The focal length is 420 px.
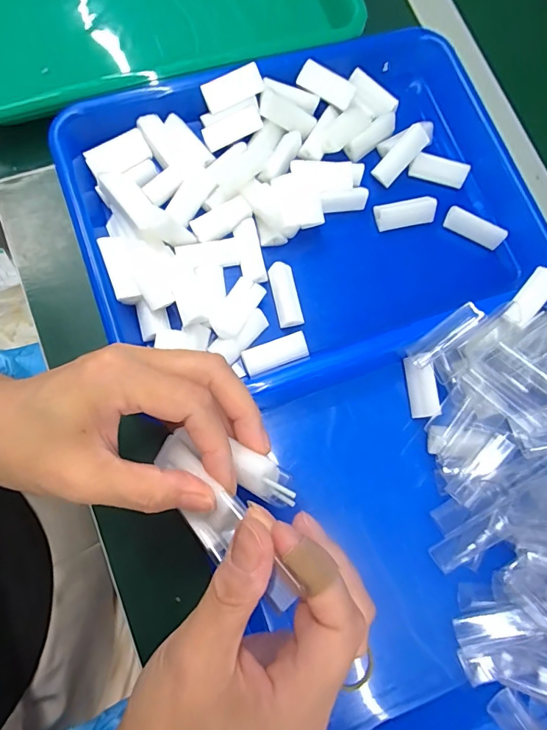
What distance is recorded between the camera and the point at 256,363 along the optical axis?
287 mm

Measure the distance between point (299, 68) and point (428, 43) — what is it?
0.369 feet

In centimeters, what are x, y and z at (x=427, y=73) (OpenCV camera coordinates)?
(13.3, -25.2, 36.2)

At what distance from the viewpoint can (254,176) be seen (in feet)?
1.048

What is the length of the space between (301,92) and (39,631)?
440mm

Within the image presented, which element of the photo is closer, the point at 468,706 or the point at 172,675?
the point at 172,675

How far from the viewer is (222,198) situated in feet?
1.031

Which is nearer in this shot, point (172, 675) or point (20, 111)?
point (172, 675)

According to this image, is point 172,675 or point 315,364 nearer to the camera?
point 172,675

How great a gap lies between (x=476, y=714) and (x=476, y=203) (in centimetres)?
36.2

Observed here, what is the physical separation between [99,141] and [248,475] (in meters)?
0.279

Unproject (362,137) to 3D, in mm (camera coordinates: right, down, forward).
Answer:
(71, -183, 336)

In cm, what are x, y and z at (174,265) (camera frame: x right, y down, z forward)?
(-7.1, -7.2, 30.2)

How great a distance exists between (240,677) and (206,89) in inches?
14.63

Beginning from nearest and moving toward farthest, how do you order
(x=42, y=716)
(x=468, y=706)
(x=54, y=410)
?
(x=54, y=410) → (x=468, y=706) → (x=42, y=716)

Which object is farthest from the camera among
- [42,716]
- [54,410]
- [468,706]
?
[42,716]

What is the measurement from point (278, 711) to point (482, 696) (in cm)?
17.4

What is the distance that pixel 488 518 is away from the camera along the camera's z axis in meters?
0.274

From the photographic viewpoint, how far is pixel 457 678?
27.2 cm

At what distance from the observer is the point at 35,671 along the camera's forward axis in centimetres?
28.7

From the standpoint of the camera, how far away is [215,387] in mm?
208

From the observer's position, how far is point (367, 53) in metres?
0.352

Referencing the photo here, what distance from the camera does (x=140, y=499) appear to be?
18.8 centimetres
